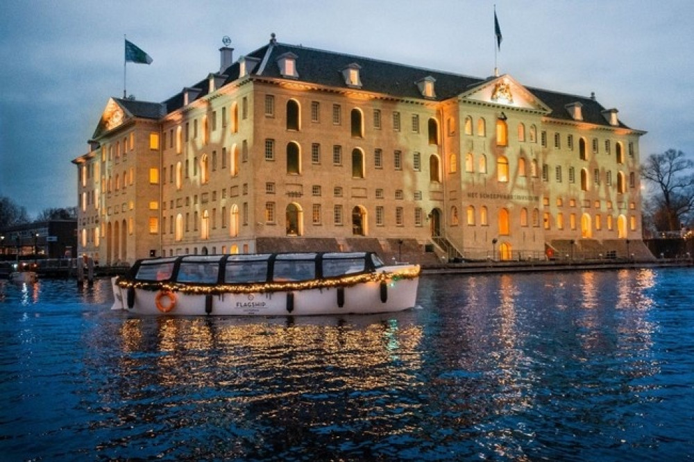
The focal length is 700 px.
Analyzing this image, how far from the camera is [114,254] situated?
75062 millimetres

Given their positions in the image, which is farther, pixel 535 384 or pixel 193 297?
pixel 193 297

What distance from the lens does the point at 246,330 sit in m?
19.0

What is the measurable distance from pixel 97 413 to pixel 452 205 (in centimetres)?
5729

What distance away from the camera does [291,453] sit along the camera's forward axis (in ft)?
25.6

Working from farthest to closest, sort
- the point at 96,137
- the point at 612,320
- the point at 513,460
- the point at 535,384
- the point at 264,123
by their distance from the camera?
the point at 96,137
the point at 264,123
the point at 612,320
the point at 535,384
the point at 513,460

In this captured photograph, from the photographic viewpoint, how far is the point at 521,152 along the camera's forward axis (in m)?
68.6

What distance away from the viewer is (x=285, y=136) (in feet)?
185

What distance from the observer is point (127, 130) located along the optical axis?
236ft

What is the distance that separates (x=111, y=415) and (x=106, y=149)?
241ft

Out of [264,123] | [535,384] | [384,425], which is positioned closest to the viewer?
[384,425]

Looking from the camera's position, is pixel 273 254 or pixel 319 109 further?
pixel 319 109

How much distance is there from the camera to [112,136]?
76.2 m

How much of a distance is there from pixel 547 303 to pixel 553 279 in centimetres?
1957

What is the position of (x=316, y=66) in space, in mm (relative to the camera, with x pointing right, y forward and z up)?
(-2584, 58812, 13791)

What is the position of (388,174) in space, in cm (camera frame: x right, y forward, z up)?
(371, 6206, 499)

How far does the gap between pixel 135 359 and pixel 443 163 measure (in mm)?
53810

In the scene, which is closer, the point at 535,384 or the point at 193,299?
the point at 535,384

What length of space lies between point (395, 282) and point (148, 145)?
52.9m

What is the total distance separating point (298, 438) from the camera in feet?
27.5

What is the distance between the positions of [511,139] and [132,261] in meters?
38.3

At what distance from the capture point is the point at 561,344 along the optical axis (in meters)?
15.7

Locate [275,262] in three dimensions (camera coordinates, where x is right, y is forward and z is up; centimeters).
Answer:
(-228, 2250, -101)
